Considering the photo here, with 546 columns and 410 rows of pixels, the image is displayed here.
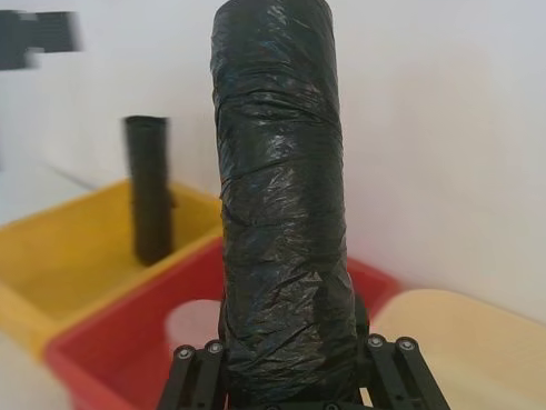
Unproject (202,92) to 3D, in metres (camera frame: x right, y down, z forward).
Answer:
(-0.075, -0.121, 0.474)

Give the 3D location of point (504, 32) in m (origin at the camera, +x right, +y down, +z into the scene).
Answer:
(0.157, -0.117, 0.296)

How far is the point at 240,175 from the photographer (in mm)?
132

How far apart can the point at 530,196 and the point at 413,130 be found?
0.334 ft

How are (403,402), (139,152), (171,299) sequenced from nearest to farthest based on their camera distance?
(403,402)
(171,299)
(139,152)

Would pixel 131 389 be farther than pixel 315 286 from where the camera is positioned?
Yes

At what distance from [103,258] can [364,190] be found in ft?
0.990

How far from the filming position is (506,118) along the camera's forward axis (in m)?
0.315

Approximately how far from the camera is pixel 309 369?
0.414 ft

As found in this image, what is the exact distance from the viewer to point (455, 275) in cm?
37.6

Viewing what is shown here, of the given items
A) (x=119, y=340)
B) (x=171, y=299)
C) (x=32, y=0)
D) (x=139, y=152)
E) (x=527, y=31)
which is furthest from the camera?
(x=32, y=0)

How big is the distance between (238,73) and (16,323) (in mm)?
310

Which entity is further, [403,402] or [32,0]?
[32,0]

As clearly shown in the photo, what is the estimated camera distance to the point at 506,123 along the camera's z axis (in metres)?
0.316

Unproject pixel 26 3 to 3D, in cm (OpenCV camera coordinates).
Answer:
(-34.1, -27.8, 61.1)

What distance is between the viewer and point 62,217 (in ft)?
1.537

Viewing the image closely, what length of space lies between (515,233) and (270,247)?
0.939 ft

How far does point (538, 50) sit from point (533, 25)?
17 mm

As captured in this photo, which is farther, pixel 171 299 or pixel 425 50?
pixel 171 299

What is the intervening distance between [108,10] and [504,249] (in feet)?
1.615

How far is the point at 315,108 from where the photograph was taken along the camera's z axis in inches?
5.24

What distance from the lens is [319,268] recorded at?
0.423 ft

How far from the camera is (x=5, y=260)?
42.7 cm
